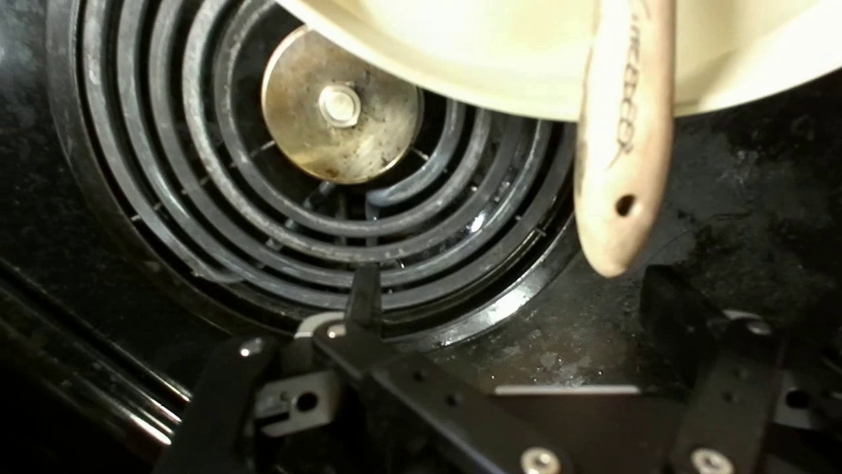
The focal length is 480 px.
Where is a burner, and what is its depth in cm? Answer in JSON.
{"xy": [457, 219], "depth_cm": 20.1}
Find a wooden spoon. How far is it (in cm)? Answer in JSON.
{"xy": [623, 140], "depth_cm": 11.8}
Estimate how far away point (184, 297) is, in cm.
21.9
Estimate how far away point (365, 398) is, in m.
0.10
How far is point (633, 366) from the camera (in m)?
0.24
